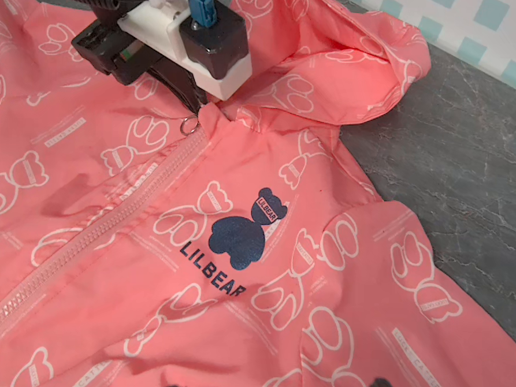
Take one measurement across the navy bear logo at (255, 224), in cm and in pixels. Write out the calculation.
Real size ≈ 6.3 cm
Endpoints: (224, 252), (281, 201)
Apparent size = √((281 - 224)² + (252 - 201)²) = 76 px
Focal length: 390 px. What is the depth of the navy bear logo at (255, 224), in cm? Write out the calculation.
Depth = focal length × real size / apparent size = 390 × 6.3 / 76 = 32.3 cm
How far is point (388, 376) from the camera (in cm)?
24.2
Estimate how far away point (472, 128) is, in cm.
41.2
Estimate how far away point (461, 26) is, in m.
0.487
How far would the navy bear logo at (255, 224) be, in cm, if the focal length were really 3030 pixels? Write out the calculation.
Depth = focal length × real size / apparent size = 3030 × 6.3 / 76 = 251.2 cm
